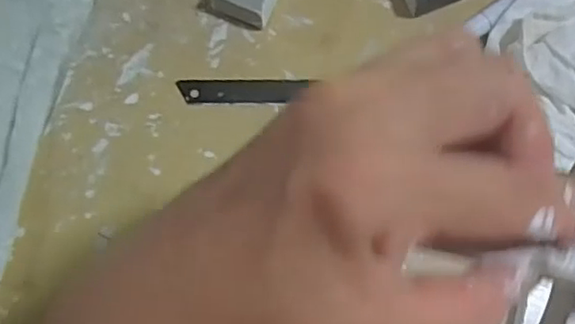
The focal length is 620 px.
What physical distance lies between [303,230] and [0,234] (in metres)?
0.313

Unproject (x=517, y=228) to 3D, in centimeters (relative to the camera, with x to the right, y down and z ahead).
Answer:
(5.6, 1.6, 14.6)

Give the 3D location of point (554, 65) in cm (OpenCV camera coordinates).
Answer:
(16.0, -5.8, 36.1)

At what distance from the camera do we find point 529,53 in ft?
1.194

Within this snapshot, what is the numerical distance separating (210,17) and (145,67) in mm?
54

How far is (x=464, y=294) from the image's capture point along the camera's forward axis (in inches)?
6.38

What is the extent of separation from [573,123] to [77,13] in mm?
322

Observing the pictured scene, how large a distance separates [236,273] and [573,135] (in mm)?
285

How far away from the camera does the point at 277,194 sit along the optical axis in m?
0.141

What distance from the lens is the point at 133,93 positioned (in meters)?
0.418

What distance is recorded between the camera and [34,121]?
413 millimetres

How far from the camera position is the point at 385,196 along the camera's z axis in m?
0.137

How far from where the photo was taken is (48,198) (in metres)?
0.404

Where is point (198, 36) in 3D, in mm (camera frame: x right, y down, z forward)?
(-56, -81, 421)

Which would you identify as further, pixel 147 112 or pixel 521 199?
pixel 147 112

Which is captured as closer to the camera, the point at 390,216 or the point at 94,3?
the point at 390,216

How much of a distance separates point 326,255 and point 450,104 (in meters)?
0.051

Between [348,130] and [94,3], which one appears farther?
[94,3]

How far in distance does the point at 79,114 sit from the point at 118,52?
47 mm

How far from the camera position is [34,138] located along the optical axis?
1.347 ft

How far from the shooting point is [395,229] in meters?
0.140
